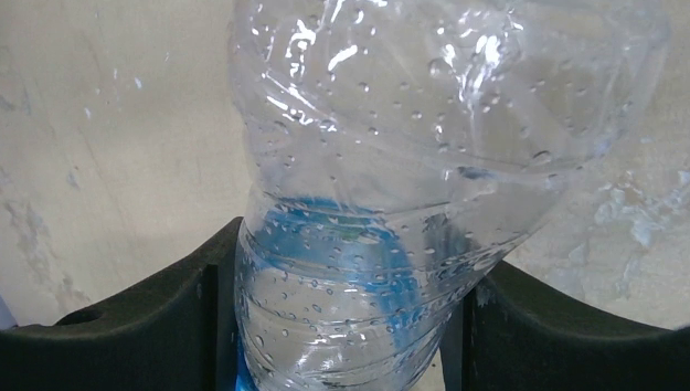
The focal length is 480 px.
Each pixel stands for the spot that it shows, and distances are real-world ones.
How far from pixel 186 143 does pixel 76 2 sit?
0.113 m

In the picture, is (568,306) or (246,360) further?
(246,360)

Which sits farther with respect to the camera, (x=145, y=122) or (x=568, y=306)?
(x=145, y=122)

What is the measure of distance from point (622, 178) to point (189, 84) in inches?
8.81

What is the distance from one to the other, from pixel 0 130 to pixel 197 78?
0.914 feet

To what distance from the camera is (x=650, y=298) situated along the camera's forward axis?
0.189 meters

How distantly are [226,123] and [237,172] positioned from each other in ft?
0.101

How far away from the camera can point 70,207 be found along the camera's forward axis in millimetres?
418

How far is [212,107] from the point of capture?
0.271 metres

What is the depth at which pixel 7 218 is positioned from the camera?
50.7 centimetres

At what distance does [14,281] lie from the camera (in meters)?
0.582

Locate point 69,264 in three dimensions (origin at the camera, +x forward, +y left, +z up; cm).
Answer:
(47.4, 27.5, -6.8)

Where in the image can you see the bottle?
(422, 126)

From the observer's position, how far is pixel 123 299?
3.43 inches

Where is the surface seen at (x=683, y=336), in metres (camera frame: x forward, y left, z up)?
(0.041, -0.029, -0.012)

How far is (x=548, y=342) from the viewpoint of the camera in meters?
0.061

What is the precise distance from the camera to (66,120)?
36.0 cm

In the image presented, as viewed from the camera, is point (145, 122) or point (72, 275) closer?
point (145, 122)
